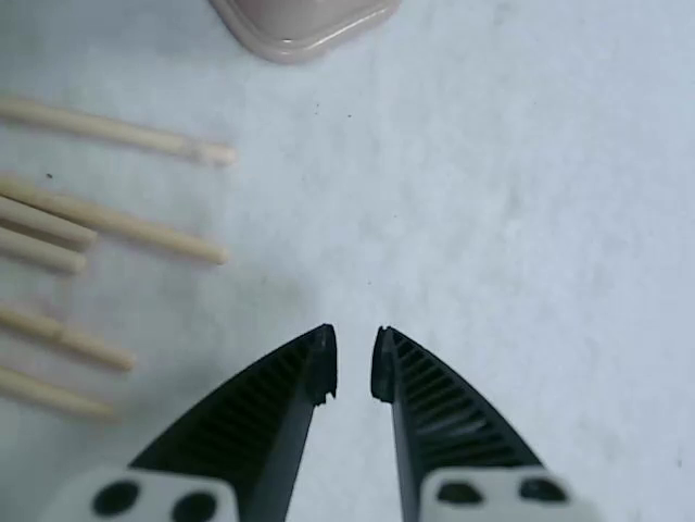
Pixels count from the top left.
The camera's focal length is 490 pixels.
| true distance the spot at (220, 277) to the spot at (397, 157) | 3 inches |
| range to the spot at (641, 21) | 10 inches |
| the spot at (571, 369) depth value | 8 inches |
